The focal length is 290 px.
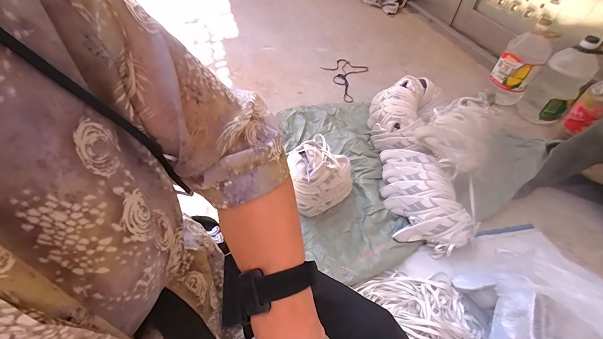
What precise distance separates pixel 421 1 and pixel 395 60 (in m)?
0.780

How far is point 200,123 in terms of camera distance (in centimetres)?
22.2

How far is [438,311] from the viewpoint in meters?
0.635

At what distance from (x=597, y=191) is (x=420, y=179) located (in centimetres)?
63.3

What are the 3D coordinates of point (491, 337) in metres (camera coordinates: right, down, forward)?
(0.424, 0.375, 0.642)

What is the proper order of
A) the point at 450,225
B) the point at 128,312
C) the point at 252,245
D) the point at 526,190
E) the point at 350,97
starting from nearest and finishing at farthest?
the point at 128,312
the point at 252,245
the point at 450,225
the point at 526,190
the point at 350,97

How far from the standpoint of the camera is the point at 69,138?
15.2 centimetres

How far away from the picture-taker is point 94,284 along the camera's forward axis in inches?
6.65

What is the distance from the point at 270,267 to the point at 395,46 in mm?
1746

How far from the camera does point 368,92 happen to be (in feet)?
4.495

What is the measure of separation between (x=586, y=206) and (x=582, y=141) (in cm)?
26.3

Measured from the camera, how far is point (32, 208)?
0.143 meters

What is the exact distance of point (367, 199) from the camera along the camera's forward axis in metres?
0.910

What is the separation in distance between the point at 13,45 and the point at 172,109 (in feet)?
0.275

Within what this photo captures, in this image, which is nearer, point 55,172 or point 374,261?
point 55,172

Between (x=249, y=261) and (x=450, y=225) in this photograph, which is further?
(x=450, y=225)

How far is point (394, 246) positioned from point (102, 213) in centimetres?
76.0

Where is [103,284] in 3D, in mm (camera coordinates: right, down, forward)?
(-119, 69, 173)

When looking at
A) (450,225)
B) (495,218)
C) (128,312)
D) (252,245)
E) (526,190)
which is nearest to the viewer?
(128,312)

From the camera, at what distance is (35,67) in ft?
0.462

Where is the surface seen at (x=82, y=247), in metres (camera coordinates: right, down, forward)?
(-0.123, 0.044, 0.161)

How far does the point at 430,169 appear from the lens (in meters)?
0.863

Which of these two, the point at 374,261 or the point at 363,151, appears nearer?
the point at 374,261
